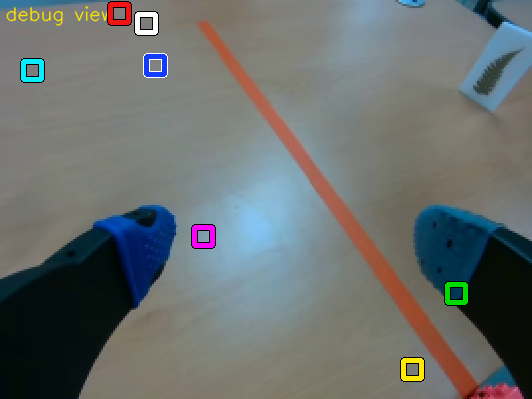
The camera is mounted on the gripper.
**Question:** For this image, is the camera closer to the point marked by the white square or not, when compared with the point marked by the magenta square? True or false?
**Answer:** False.

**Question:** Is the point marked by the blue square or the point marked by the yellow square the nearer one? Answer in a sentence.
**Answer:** Looking at the point marked by the blue square and the point marked by the yellow square, the camera sits closer to the point marked by the yellow square.

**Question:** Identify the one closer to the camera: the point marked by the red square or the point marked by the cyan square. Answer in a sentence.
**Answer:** Of the point marked by the red square and the point marked by the cyan square, the lower depth value goes to the point marked by the cyan square.

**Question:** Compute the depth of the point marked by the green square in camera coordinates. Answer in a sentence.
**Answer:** From the lens, the point marked by the green square is about 9.2 cm away.

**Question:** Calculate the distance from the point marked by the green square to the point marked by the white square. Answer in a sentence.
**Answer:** The distance of the point marked by the green square from the point marked by the white square is about 54.2 cm.

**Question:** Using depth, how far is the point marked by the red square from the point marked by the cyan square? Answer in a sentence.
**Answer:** The Euclidean distance from the point marked by the red square to the point marked by the cyan square measures 16.5 cm.

